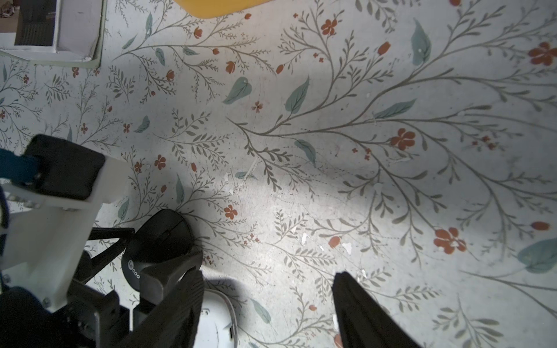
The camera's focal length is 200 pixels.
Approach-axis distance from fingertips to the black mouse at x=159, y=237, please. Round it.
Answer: ~9 cm
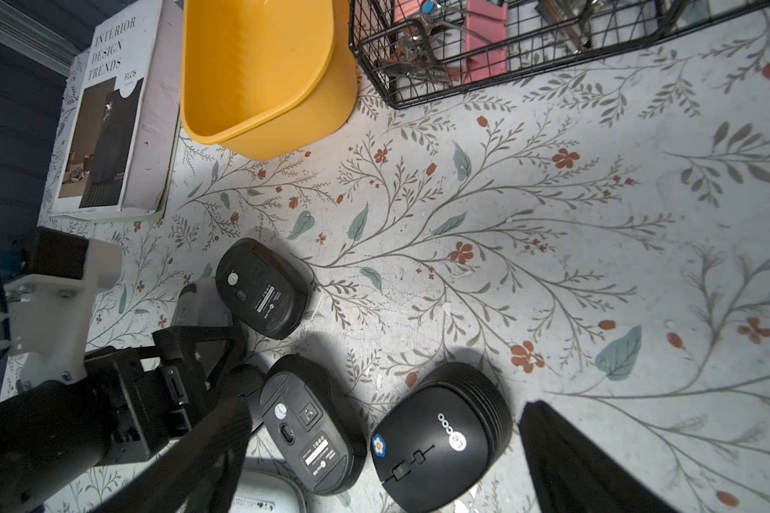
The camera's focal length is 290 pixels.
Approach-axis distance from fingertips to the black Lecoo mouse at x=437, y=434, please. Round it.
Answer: ~5 cm
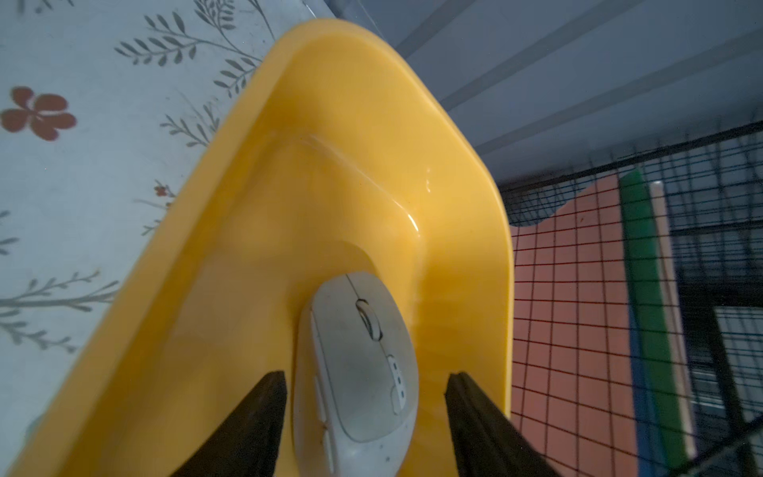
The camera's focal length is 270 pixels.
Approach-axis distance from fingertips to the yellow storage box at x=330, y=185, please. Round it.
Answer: ~8 cm
